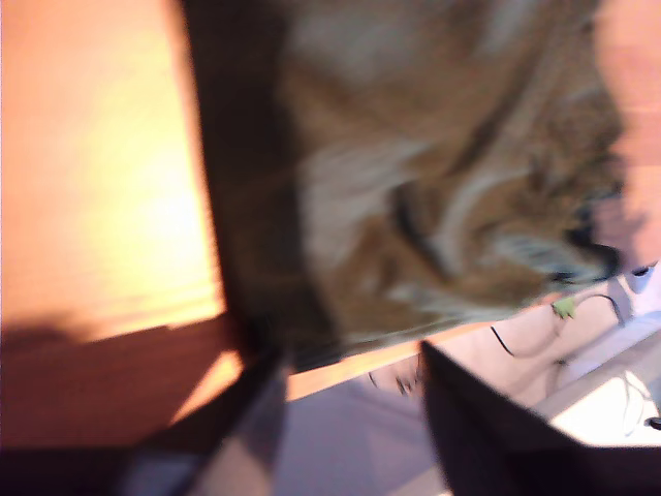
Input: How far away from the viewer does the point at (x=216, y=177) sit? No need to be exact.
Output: approximately 16cm
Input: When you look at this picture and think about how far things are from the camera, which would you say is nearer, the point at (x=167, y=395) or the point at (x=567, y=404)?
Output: the point at (x=167, y=395)
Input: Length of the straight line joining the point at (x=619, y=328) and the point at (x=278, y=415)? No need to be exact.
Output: approximately 36cm
